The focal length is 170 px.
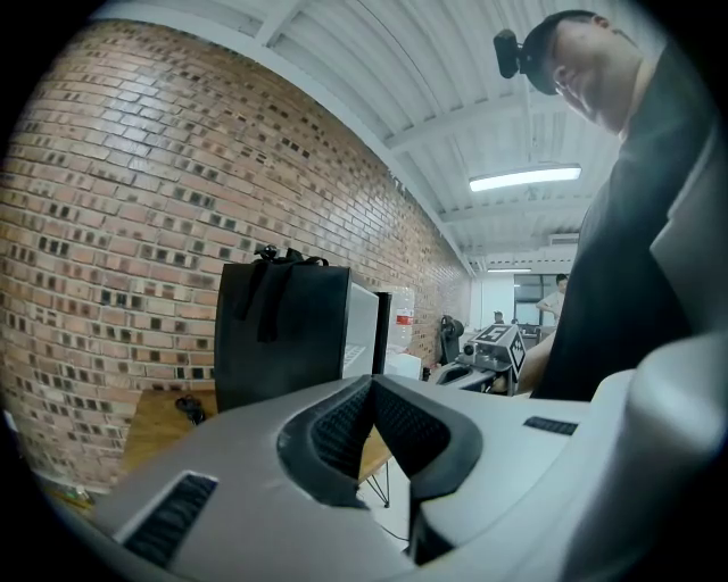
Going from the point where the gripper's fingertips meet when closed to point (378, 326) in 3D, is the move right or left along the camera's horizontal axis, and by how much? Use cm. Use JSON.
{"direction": "right", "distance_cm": 4.1}

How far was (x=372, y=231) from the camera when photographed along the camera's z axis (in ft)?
4.318

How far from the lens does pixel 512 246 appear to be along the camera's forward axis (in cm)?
290.4

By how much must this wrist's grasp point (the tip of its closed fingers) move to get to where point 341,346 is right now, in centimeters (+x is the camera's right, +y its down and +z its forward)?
(-5.0, 4.5, 17.2)

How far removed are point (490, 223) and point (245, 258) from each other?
3.518 m

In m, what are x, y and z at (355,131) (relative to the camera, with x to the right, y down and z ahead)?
(-0.089, -1.311, 1.122)

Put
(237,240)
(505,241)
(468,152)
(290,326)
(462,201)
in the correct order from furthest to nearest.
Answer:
1. (505,241)
2. (462,201)
3. (468,152)
4. (237,240)
5. (290,326)

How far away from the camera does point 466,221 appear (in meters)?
2.482

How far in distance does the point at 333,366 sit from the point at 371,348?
392 mm

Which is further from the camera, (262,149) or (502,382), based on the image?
(262,149)

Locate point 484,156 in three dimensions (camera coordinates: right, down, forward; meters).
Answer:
(1.336, -1.508, 1.419)

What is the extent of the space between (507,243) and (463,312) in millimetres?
1825

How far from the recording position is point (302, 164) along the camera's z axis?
81.4cm

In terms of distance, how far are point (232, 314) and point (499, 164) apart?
2.670 m

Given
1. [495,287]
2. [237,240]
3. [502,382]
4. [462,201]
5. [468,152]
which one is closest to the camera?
[502,382]

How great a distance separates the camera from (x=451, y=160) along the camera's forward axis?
1644 millimetres

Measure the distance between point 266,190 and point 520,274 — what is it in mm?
4927

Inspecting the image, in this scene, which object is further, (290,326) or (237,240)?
(237,240)

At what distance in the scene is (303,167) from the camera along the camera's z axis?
82.3cm

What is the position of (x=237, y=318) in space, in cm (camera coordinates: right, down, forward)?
(-28.7, 6.7, 32.6)

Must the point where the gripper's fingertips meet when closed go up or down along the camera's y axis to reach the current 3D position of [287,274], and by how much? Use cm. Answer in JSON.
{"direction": "up", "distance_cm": 8.1}

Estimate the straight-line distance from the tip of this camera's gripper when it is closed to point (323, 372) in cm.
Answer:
21.3

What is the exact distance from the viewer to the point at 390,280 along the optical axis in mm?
1526

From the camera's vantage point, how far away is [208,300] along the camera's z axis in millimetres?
535

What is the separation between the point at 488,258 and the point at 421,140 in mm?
3408

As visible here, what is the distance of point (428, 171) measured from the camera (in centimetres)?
187.4
